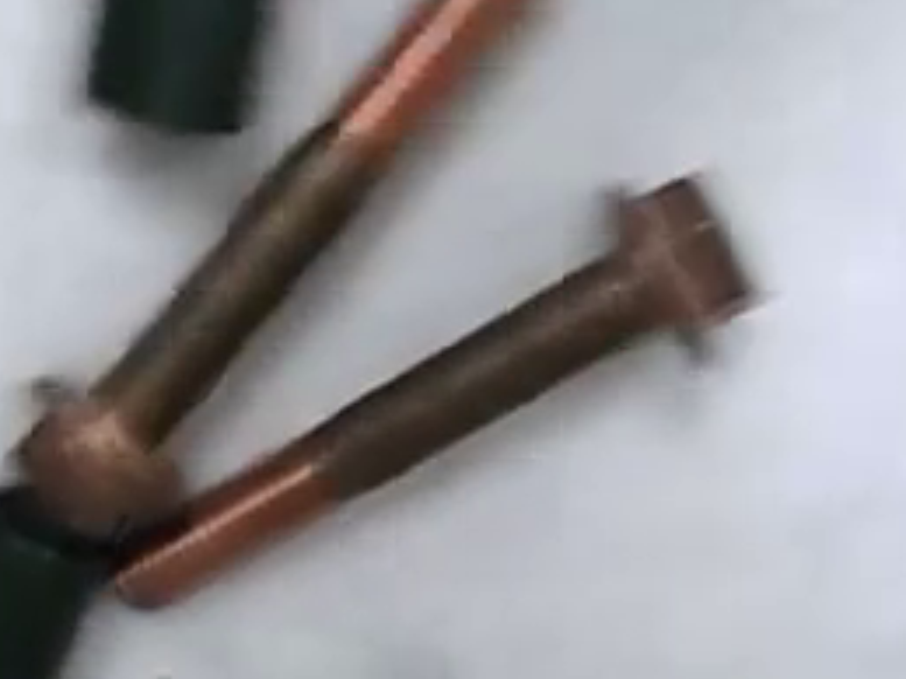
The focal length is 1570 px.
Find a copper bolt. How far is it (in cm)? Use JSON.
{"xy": [676, 278], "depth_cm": 15.8}
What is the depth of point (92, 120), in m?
0.170
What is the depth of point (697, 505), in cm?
17.9
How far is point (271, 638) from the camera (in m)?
0.187
